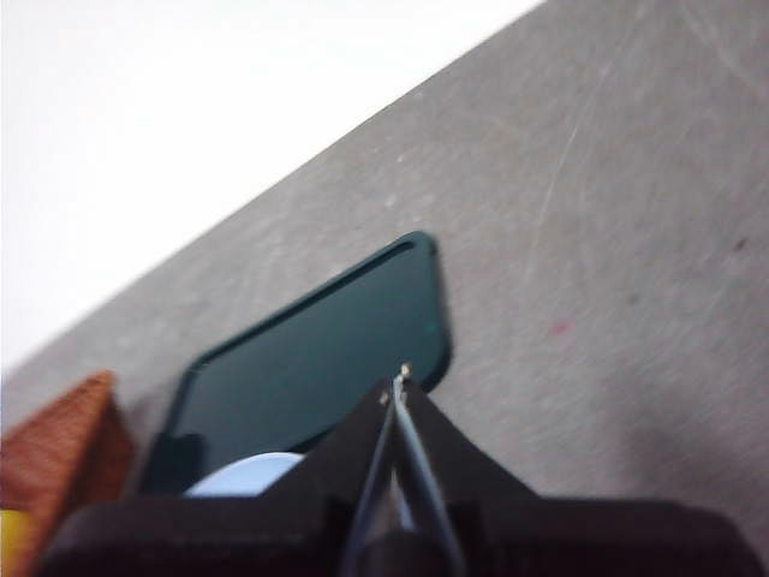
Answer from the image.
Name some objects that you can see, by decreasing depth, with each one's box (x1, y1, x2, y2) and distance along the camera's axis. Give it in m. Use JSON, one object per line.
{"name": "yellow object", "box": [0, 510, 30, 576], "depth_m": 0.404}
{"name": "dark green tray", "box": [139, 232, 451, 493], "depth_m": 0.388}
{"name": "white plate", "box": [185, 452, 303, 496], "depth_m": 0.295}

